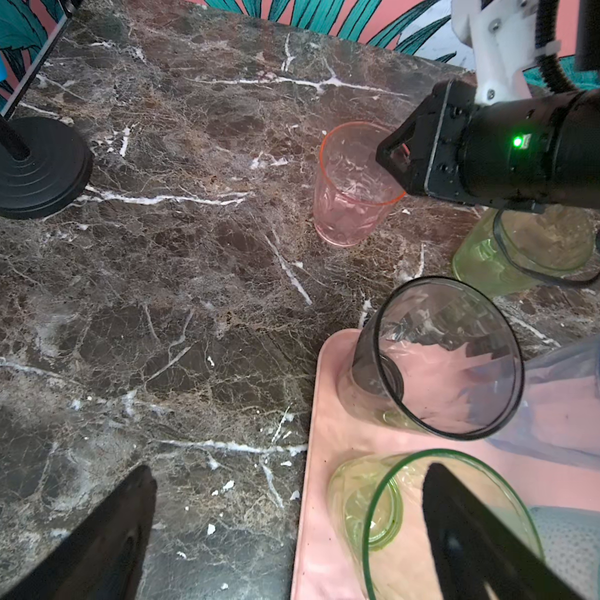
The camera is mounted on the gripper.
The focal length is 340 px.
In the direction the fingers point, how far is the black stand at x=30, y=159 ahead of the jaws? The black stand at x=30, y=159: 29.9 cm.
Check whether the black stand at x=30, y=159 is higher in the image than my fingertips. Yes.
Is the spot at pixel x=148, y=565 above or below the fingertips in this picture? In the picture, the spot at pixel x=148, y=565 is below the fingertips.
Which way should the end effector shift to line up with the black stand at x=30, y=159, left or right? Left, I think.
